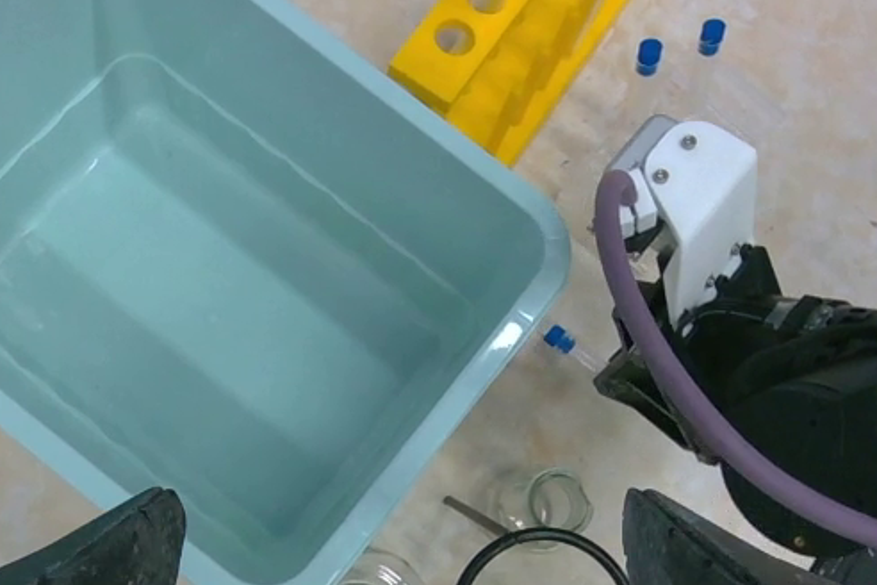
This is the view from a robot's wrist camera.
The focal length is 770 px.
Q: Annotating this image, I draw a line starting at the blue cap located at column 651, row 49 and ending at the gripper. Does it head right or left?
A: left
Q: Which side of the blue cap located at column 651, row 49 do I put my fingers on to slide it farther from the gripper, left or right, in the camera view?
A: left
